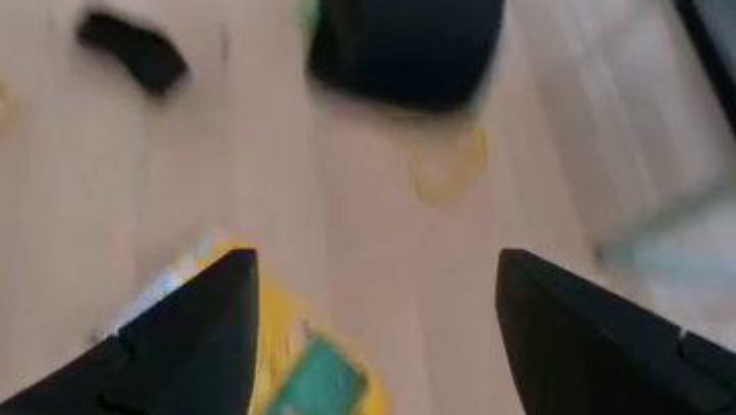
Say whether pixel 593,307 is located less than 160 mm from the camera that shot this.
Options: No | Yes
Yes
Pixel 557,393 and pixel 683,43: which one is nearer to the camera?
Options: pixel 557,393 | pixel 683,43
pixel 557,393
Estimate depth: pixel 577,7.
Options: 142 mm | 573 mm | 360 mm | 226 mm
573 mm
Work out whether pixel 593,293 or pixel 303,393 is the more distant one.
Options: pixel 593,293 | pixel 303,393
pixel 303,393
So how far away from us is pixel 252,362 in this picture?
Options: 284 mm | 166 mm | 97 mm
97 mm
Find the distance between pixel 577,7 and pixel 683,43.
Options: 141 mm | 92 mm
141 mm
